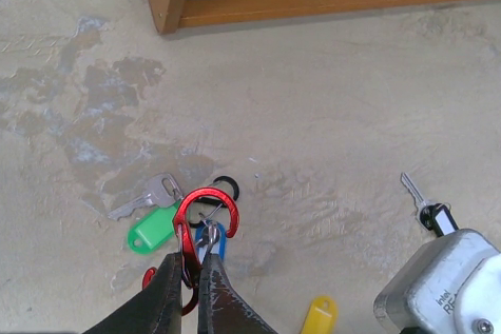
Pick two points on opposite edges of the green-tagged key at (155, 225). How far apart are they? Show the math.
True span ≈ 2.2 cm
Opposite edges: (145, 216), (168, 238)
Span in the image = √((168 − 145)² + (238 − 216)²) = 32 px
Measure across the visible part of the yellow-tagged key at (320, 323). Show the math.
True span ≈ 2.2 cm
Opposite edges: (306, 318), (333, 328)
Span in the image = √((333 − 306)² + (328 − 318)²) = 29 px
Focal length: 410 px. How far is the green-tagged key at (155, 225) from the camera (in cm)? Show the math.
Distance = focal length × true span / span in the image = 410 × 2.2 / 32 = 28.2 cm
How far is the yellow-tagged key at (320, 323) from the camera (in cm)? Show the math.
Distance = focal length × true span / span in the image = 410 × 2.2 / 29 = 31.1 cm
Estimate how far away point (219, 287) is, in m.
0.107
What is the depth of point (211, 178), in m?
0.307
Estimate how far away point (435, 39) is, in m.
0.390
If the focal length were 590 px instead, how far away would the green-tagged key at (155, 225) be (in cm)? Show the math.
Distance = focal length × true span / span in the image = 590 × 2.2 / 32 = 40.6 cm
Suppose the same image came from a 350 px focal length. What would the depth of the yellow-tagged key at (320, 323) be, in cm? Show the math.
Distance = focal length × true span / span in the image = 350 × 2.2 / 29 = 26.6 cm
